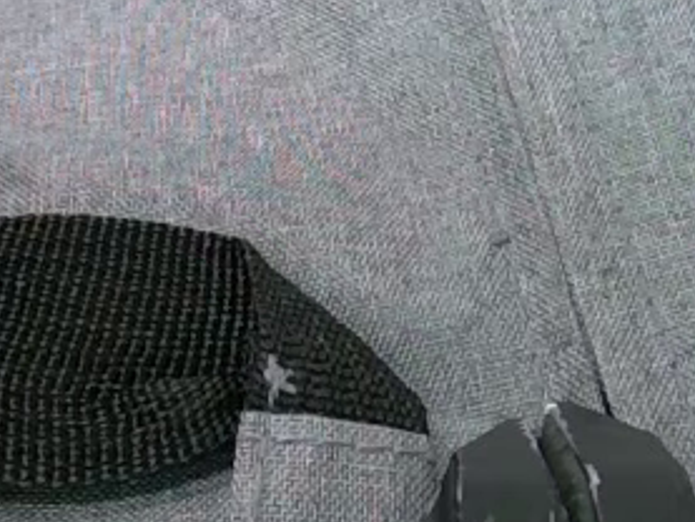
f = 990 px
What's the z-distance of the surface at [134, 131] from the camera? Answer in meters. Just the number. 0.132
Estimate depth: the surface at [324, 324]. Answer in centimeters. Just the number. 10.7
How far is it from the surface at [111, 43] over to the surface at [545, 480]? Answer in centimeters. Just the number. 9.5
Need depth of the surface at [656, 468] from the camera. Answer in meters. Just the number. 0.073
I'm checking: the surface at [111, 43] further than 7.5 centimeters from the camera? yes
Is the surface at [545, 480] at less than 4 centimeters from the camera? no
